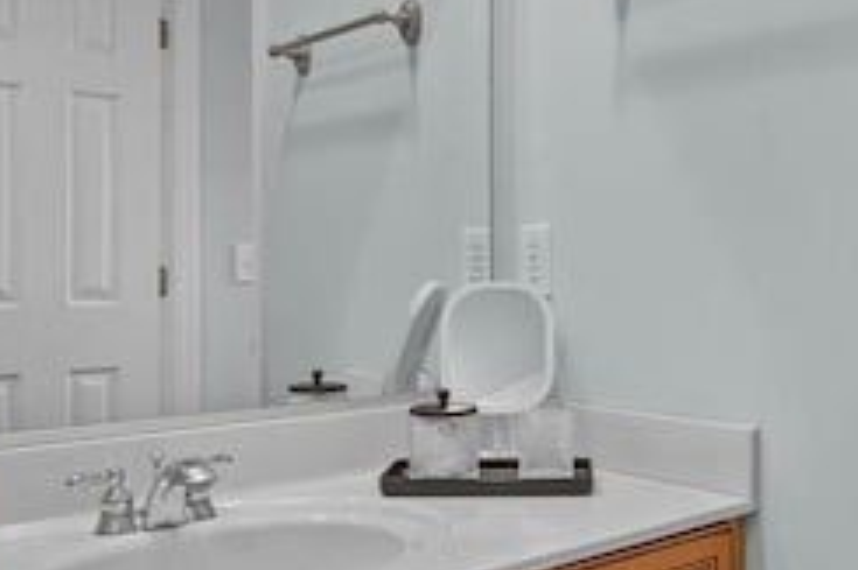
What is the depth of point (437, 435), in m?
1.59
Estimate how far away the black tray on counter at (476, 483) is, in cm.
154.4
